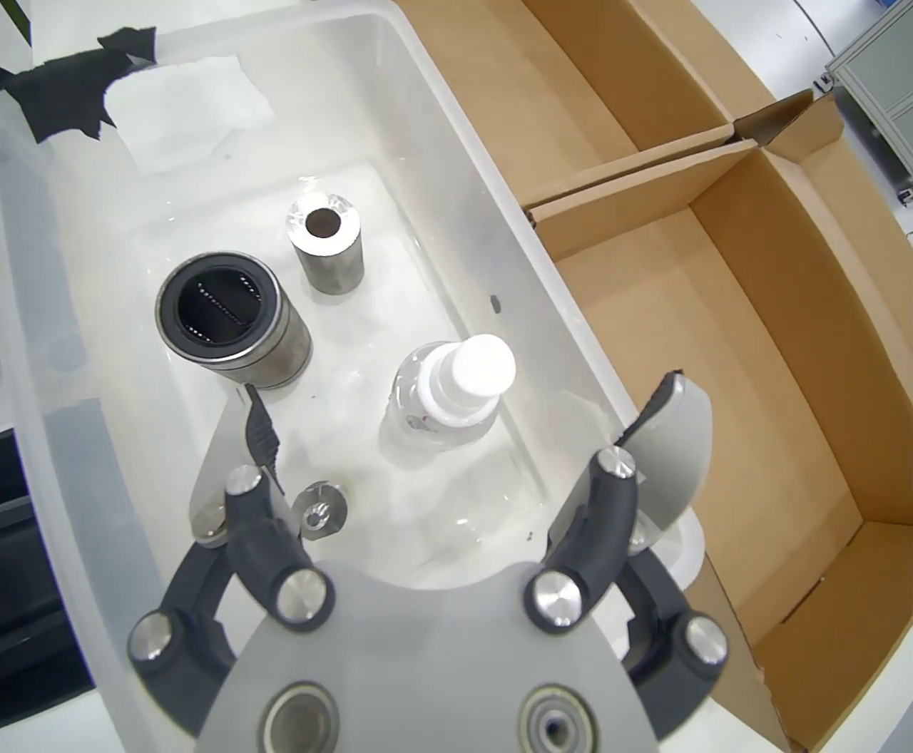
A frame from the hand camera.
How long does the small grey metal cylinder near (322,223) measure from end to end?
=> 58 mm
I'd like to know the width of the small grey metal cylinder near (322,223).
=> 34 mm
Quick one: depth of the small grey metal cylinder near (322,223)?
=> 184 mm
